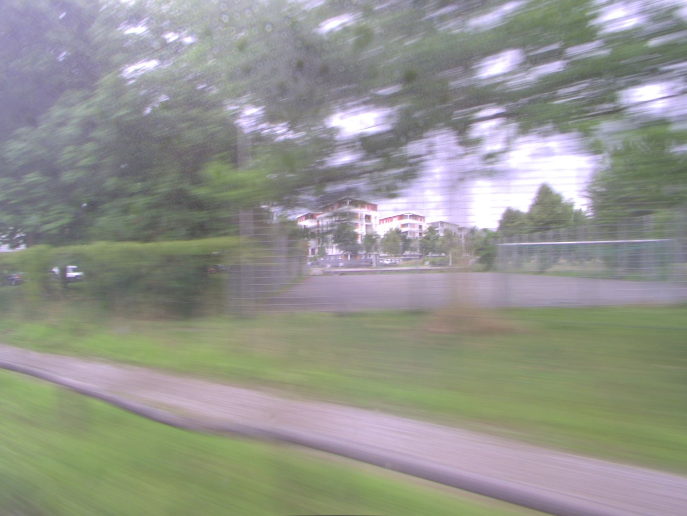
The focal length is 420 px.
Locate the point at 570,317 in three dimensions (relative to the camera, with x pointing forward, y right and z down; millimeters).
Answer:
(10991, 5865, 1495)

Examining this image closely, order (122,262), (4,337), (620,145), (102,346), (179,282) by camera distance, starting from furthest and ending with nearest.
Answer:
(179,282) → (4,337) → (122,262) → (102,346) → (620,145)

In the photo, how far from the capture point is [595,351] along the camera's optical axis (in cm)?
664

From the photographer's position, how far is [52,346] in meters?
7.55

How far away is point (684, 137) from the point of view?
18.4 ft

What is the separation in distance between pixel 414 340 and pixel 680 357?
3937 mm

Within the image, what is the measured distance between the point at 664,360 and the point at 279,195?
6709 mm

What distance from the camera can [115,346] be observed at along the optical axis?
22.4 feet

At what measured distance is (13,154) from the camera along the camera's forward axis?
41.9 ft

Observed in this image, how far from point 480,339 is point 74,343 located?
7.24 m

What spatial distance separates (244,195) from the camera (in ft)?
26.0

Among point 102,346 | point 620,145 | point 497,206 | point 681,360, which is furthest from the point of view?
point 497,206

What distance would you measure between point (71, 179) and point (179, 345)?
8.32 m

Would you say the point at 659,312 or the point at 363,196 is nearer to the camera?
the point at 363,196

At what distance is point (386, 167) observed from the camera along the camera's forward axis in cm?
877

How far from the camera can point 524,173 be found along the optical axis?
12.7 metres

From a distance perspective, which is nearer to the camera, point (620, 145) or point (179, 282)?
point (620, 145)

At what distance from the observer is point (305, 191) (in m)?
8.17

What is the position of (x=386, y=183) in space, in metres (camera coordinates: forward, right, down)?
(11.35, 1.15, -1.91)

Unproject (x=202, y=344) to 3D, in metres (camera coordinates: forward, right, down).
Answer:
(7.16, -2.41, 1.42)

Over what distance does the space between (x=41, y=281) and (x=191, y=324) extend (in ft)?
11.2

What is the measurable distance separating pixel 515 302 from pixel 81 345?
11.6 m
